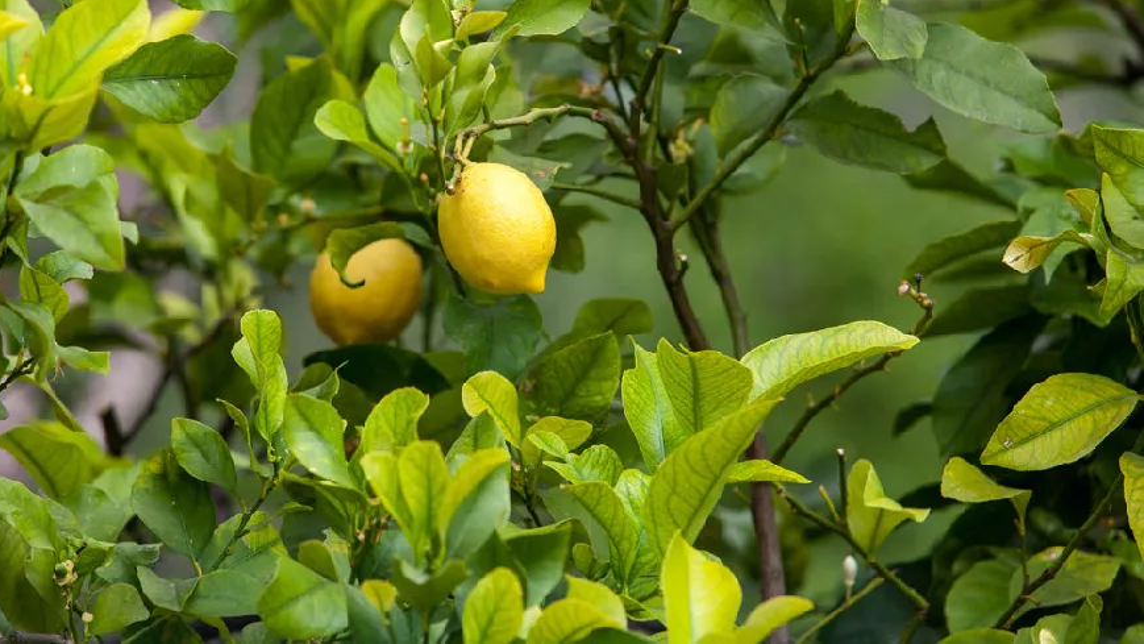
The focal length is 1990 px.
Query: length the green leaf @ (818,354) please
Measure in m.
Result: I'd put the green leaf @ (818,354) at 0.088 m.
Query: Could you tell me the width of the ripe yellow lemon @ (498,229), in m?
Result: roughly 0.065 m
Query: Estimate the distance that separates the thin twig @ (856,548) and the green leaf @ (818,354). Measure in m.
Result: Around 0.239 m, point to point.
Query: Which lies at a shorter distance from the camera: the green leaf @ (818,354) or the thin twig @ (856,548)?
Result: Looks like the green leaf.
